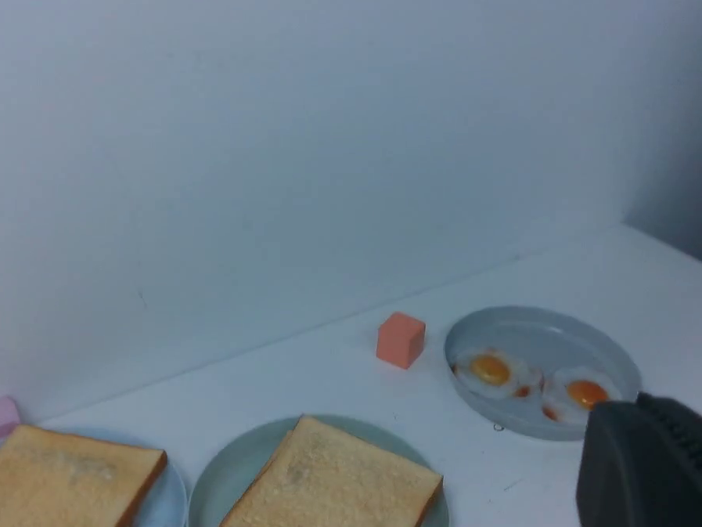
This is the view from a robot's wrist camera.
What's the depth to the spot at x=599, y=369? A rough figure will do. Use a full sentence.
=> The distance from the camera to the spot at x=599, y=369 is 69 cm.
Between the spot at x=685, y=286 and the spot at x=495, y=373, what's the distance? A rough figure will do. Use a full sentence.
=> Measured in 3D, the distance from the spot at x=685, y=286 to the spot at x=495, y=373 is 34 cm.
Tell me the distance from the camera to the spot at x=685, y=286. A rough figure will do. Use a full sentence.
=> From the viewpoint of this photo, the spot at x=685, y=286 is 86 cm away.
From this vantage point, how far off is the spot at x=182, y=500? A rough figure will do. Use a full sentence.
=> The camera depth at the spot at x=182, y=500 is 51 cm.
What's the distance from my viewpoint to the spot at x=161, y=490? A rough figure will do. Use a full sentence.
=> The z-distance from the camera to the spot at x=161, y=490 is 52 cm.
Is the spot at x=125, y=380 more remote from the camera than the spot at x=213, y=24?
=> Yep
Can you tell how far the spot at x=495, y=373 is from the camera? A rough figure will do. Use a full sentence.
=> From the viewpoint of this photo, the spot at x=495, y=373 is 66 cm away.
